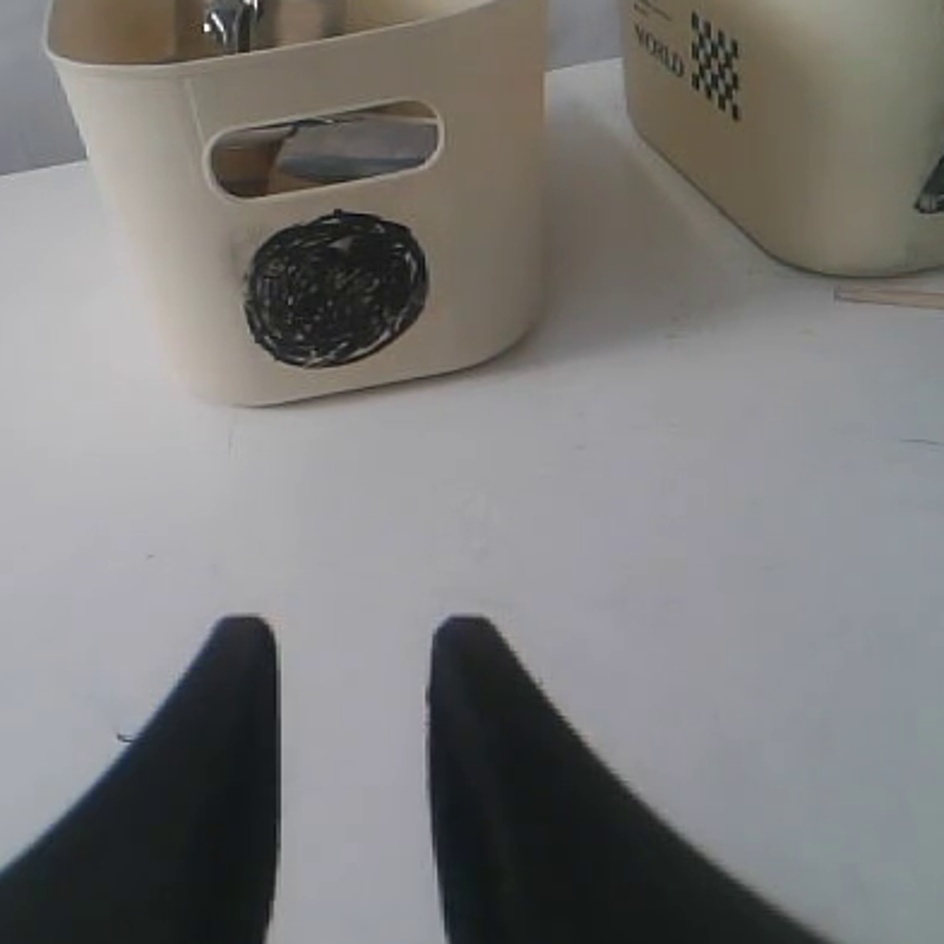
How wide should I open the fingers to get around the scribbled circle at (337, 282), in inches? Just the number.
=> 2.8
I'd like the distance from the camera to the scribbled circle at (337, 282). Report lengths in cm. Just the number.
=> 45.5
